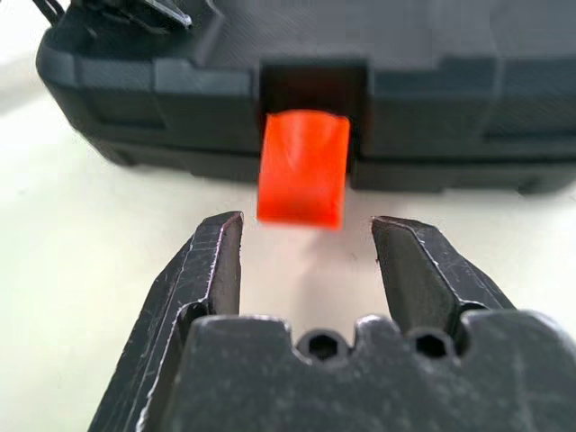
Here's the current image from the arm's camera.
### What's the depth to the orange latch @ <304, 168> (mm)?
Around 110 millimeters.

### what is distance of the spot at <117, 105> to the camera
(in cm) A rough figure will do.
Around 13 centimeters.

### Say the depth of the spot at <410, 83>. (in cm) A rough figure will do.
Around 11 centimeters.

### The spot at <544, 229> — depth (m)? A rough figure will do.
Around 0.14 meters.

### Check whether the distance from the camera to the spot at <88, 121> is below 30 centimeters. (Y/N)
Y.

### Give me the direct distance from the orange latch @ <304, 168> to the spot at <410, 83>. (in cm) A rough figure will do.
Around 4 centimeters.

